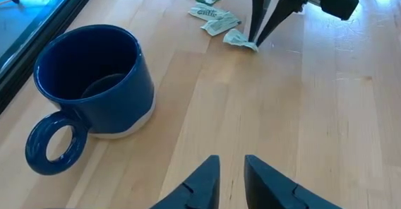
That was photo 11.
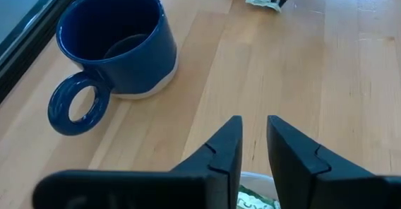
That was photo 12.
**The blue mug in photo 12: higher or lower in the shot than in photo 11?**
higher

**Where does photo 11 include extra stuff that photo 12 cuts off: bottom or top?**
top

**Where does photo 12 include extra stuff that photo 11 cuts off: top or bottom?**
bottom

